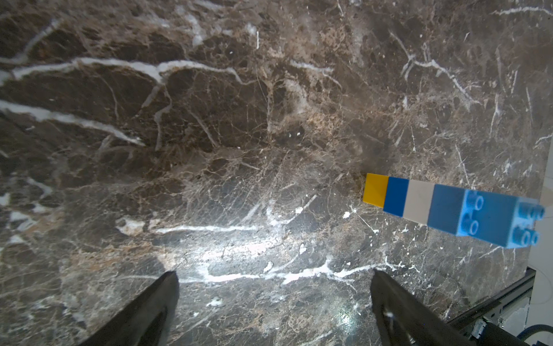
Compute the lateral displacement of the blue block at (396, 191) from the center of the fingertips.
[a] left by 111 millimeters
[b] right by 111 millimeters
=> b
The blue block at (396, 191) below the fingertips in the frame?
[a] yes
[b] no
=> b
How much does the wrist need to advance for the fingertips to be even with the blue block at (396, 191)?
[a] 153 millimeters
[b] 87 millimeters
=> b
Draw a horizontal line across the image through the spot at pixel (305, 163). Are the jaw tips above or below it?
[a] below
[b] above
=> a
